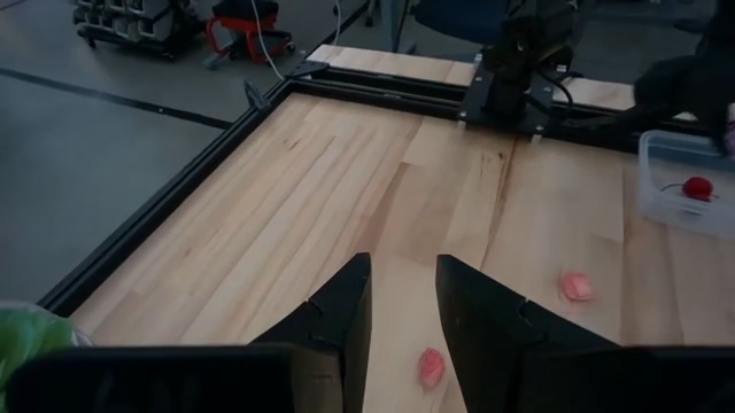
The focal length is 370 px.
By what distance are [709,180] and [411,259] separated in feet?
1.270

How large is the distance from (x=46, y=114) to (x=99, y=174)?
0.899 metres

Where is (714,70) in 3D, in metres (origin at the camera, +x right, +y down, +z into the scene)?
(0.295, -0.119, 0.315)

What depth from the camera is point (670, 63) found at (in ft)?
1.189

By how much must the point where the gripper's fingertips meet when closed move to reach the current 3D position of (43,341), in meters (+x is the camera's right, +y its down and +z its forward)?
(-0.208, 0.061, 0.113)

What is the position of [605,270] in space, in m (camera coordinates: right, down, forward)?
(0.250, 0.064, 0.390)

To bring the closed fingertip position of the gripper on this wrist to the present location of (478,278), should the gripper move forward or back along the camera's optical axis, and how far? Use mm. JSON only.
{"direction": "back", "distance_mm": 24}

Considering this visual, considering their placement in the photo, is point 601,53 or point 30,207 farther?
point 601,53

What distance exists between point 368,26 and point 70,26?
2.728 meters

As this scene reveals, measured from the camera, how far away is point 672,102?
14.62 inches

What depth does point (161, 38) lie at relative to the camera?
8.576 ft

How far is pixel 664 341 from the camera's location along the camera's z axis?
0.337 m

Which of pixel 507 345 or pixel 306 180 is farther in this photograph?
pixel 306 180

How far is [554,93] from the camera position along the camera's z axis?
612mm

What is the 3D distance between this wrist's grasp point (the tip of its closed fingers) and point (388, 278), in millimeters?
296

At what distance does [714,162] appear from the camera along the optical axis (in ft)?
1.480

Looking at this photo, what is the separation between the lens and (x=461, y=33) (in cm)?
163.1

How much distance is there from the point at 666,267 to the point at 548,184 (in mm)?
155

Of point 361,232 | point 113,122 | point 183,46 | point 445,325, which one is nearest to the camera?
point 445,325

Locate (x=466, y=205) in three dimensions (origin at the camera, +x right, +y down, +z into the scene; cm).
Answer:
(12.0, -0.5, 46.2)

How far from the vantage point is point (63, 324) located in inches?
9.39

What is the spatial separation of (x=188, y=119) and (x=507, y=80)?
2151mm

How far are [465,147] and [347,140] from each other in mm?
175

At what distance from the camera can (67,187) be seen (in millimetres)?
1864

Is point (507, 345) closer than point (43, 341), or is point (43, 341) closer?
point (507, 345)

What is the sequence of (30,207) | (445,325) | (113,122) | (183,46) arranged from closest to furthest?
1. (445,325)
2. (30,207)
3. (113,122)
4. (183,46)

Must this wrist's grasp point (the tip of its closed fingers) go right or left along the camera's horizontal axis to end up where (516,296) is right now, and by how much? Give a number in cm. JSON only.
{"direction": "right", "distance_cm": 2.0}
